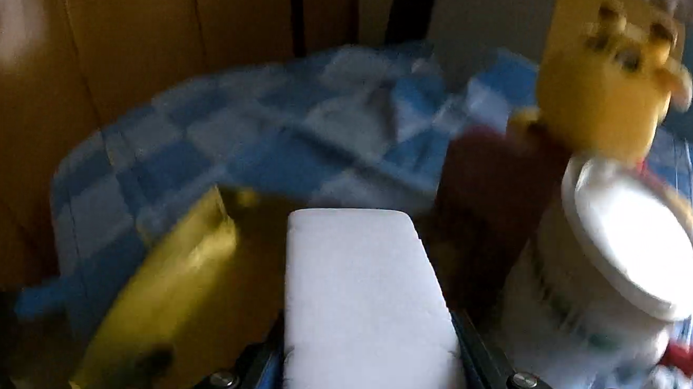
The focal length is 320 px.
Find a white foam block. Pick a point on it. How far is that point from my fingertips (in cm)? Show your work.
Where the fingertips would meet: at (374, 318), depth ≈ 12.9 cm
White foam block: at (372, 343), depth ≈ 9.1 cm
Forward = object depth - fingertip depth = 9.1 - 12.9 = -3.8 cm
Right of the fingertips ≈ -0.1 cm
Down from the fingertips ≈ -0.3 cm
Distance = √(forward² + right² + down²) = √((-3.8)² + (-0.1)² + (-0.3)²) = 3.8 cm
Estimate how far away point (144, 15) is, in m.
0.578
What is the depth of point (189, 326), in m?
0.267
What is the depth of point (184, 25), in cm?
70.3
